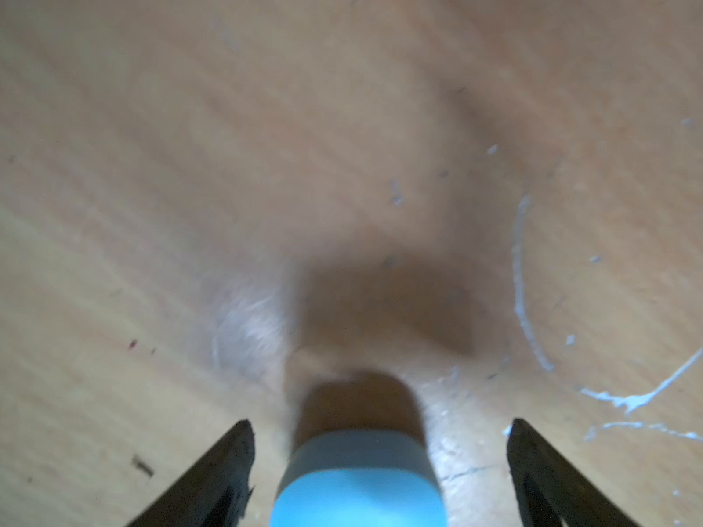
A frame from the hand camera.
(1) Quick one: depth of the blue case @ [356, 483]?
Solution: 93 mm.
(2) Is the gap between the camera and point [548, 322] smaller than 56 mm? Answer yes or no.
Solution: No.
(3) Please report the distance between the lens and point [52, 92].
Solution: 108 mm.
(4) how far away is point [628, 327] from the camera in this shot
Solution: 108 mm.
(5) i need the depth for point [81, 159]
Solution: 110 mm.
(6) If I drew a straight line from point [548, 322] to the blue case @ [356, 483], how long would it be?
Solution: 89 mm.
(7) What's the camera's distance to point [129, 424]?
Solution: 121 mm.
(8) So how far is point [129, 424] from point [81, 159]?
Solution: 93 mm.
